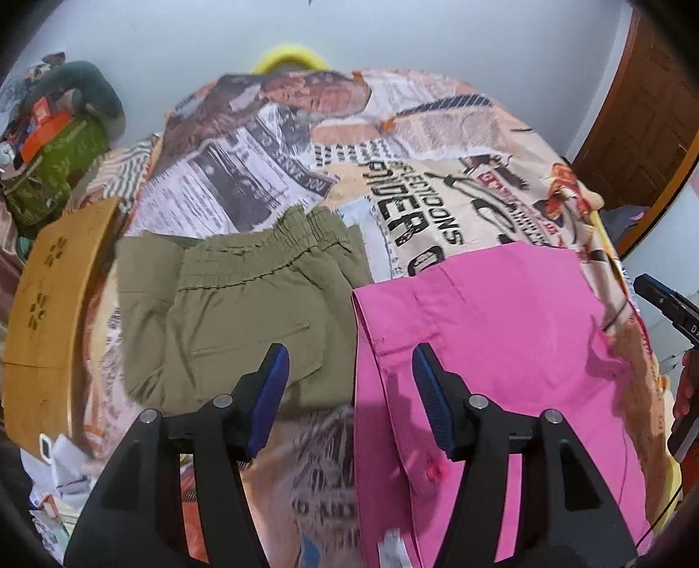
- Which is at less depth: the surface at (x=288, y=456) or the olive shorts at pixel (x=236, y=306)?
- The surface at (x=288, y=456).
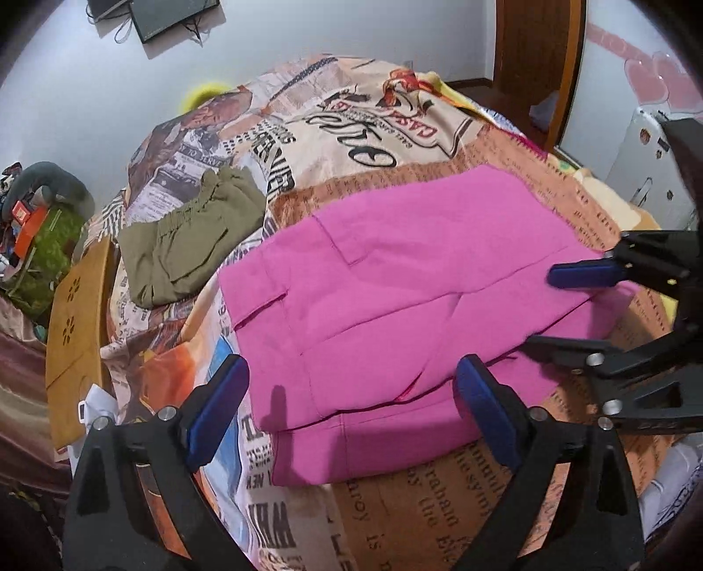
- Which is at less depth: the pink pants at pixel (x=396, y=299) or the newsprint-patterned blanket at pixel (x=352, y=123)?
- The pink pants.
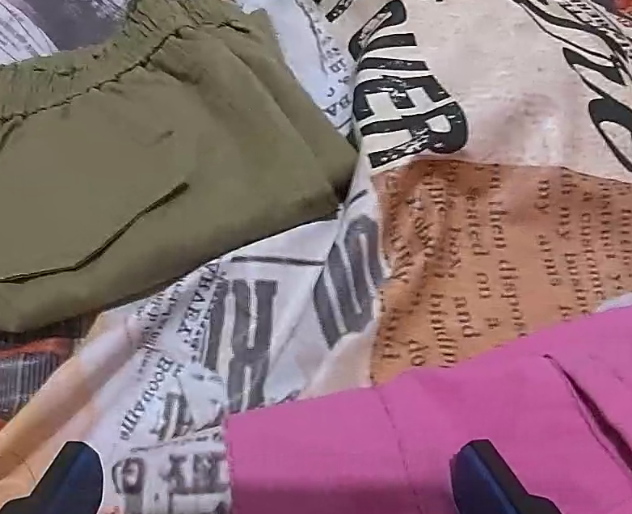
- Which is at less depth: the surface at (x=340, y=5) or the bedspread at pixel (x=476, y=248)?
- The bedspread at pixel (x=476, y=248).
